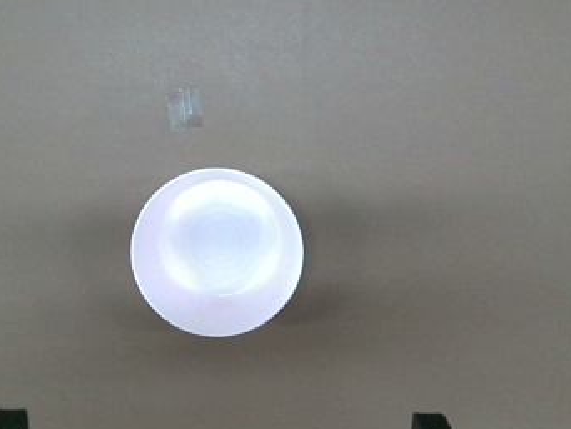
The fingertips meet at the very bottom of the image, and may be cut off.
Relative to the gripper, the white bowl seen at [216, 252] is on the left.
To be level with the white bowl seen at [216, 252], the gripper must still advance 12.9 in.
